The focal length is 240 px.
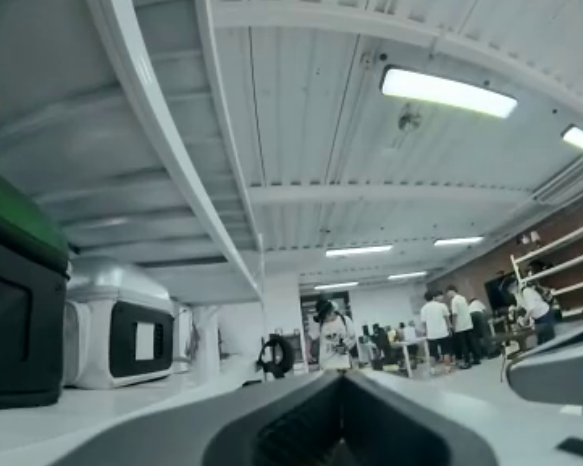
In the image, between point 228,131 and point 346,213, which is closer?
point 228,131

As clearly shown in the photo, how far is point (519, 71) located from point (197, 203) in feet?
7.67

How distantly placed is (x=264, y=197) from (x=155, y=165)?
2.40 metres

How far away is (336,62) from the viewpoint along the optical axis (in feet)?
5.17

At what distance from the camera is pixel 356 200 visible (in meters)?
2.98

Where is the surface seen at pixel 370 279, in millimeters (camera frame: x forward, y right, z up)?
(4703, 1596, -958)

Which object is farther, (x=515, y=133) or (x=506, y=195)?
(x=506, y=195)

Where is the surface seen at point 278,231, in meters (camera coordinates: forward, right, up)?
(3.987, -0.212, 0.027)

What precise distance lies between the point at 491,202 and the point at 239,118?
3.79 m

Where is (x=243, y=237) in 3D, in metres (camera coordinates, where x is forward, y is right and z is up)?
(1.728, -0.340, -0.032)

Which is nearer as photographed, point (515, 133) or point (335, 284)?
point (515, 133)

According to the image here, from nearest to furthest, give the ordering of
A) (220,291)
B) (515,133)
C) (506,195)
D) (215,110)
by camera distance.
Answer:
(215,110) → (220,291) → (515,133) → (506,195)

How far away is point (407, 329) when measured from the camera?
4.31 metres

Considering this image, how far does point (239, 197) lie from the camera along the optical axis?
1.29 meters

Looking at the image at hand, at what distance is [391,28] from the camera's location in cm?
113.8

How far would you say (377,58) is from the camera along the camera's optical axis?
1.52 m

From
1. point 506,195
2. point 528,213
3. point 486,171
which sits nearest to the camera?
point 486,171

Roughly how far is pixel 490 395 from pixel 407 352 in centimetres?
236.7

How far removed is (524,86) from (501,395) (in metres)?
3.33

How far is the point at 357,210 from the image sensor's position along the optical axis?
11.546 feet

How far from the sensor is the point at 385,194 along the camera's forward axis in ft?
9.62

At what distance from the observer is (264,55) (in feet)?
5.04

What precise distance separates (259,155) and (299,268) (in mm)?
2937
